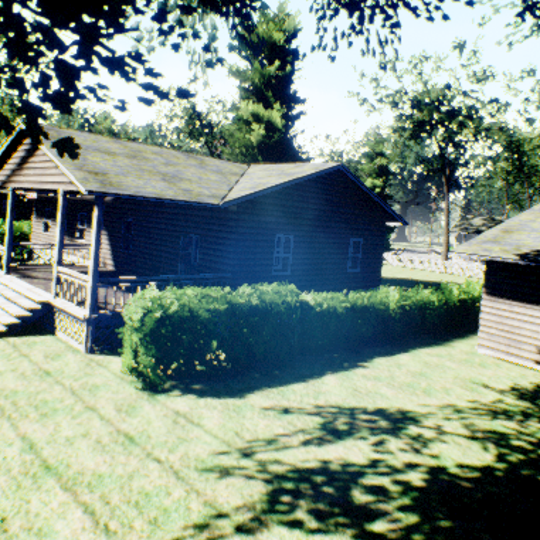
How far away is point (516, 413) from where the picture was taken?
1129 cm

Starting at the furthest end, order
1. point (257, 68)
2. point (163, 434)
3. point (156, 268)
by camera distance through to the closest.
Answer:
point (257, 68), point (156, 268), point (163, 434)

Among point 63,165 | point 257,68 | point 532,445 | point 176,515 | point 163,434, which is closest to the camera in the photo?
point 176,515

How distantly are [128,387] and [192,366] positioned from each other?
1508 millimetres

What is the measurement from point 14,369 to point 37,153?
7906 millimetres

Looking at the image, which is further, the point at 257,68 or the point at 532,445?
the point at 257,68

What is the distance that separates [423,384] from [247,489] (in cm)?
706

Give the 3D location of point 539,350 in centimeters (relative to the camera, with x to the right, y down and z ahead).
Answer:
(874, 256, 1485)

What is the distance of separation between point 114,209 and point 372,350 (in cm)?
1412

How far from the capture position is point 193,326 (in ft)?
37.2

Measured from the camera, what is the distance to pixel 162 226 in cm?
1925

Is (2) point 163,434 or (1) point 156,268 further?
(1) point 156,268

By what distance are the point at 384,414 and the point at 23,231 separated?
28.9 m

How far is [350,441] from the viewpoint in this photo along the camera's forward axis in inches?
361

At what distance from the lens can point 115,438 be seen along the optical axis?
28.1 ft

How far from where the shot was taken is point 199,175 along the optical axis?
17.1m

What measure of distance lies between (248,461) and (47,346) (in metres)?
7.96

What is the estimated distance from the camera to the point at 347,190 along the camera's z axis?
20.4 meters

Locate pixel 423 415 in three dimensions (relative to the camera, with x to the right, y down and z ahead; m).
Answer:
(3.51, 3.28, 10.66)

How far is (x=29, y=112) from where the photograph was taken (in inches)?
140

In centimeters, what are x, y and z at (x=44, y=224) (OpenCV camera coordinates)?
(-1413, -295, 2862)

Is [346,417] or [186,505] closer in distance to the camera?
[186,505]

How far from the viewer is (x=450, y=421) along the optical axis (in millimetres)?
10471
